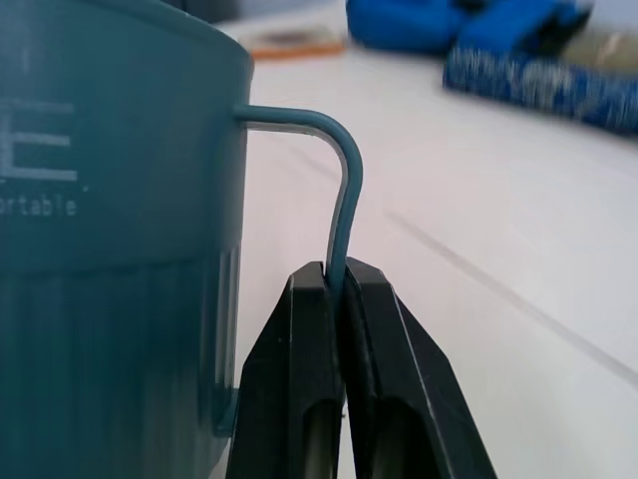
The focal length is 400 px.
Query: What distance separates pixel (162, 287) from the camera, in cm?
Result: I'd say 7 cm.
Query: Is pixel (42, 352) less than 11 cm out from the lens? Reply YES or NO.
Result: YES
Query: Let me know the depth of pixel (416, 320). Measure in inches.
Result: Around 3 in.
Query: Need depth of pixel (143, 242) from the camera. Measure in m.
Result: It's about 0.07 m away.
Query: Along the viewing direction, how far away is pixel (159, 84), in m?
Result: It's about 0.07 m away.
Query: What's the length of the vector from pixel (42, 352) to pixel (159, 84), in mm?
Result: Just about 49 mm.
